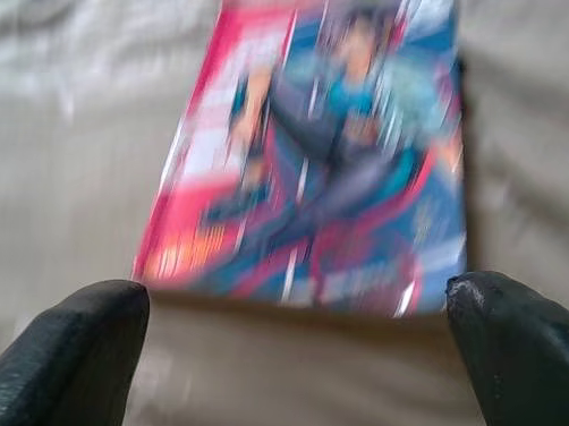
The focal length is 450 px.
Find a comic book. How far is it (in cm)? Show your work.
Position in the image: (312, 184)
Edges: (167, 158), (460, 158)
Size in the image = 460 - 167 = 293 px
Real size: about 12.5 cm
Depth = focal length * real size / size in the image = 450 * 12.5 / 293 = 19.2 cm
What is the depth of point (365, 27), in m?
0.217
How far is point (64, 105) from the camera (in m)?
0.229
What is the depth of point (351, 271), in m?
0.168
